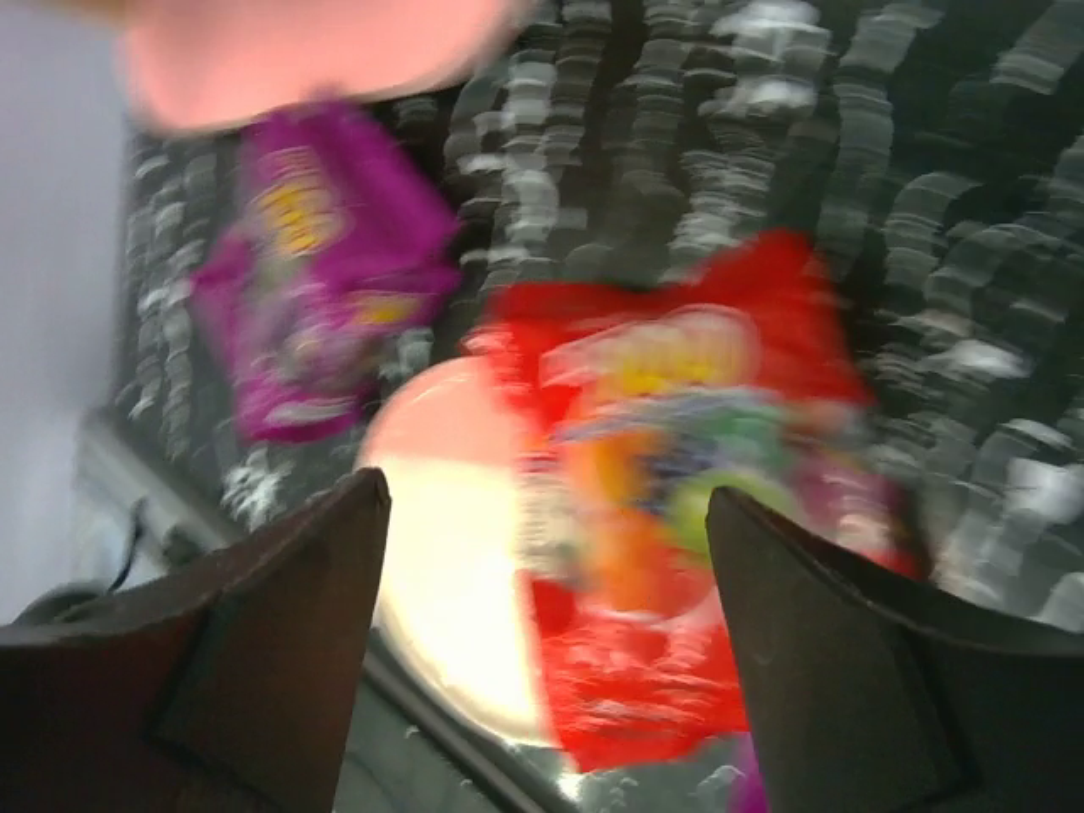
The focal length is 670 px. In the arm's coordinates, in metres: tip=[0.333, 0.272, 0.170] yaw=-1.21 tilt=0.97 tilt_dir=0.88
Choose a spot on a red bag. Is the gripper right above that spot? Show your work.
Red bag: pixel (661, 397)
Where the gripper would land: (692, 458)
Gap right in the image ≈ -0.013 m
Gap up in the image ≈ 0.020 m
Image right, in the arm's axes = (cos(yaw), sin(yaw)) = (cos(-1.21), sin(-1.21)) = (0.353, -0.936)
Image up, in the arm's axes = (-sin(yaw), cos(yaw)) = (0.936, 0.353)
Move = gap right · image right + gap up · image up = -0.013 · (0.353, -0.936) + 0.020 · (0.936, 0.353) = (0.014, 0.019) m
Target = tip + move = (0.333, 0.272) + (0.014, 0.019) = (0.347, 0.291) m
Length of the move = √(0.014² + 0.019²) = 0.024 m
Lined up (within 0.02 m)? 0.024 ≥ 0.02, so no
